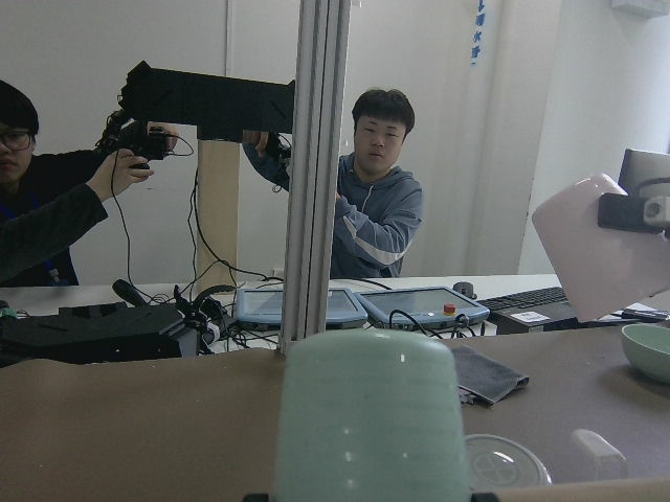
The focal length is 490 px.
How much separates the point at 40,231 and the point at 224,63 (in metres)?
1.560

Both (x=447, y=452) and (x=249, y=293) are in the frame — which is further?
(x=249, y=293)

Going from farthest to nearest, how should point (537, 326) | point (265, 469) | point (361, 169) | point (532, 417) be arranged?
point (361, 169) → point (537, 326) → point (532, 417) → point (265, 469)

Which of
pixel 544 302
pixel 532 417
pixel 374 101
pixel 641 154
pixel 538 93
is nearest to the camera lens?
pixel 532 417

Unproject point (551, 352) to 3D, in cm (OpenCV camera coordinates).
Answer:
(36.1, 16.6, 81.4)

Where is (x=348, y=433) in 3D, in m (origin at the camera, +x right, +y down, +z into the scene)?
(0.003, 0.044, 0.120)

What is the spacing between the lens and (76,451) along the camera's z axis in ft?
1.560

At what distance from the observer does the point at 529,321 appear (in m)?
1.063

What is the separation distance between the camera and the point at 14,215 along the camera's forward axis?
122.9 cm

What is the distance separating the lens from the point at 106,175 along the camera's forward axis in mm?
1090

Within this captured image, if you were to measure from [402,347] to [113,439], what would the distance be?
472 mm

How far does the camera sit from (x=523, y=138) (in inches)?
91.54

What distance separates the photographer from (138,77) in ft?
3.597

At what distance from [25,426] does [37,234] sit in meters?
0.663

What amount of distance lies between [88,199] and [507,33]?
2.101 m

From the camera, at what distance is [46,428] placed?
0.506 m

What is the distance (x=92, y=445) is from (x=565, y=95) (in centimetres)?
238.3

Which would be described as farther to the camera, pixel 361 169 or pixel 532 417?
pixel 361 169

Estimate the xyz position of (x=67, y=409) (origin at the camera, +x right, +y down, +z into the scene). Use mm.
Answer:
(-299, 174, 543)

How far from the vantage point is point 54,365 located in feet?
2.029

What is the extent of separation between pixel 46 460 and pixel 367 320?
784 mm

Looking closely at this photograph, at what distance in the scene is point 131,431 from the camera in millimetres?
514

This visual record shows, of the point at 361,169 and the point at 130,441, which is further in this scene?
the point at 361,169
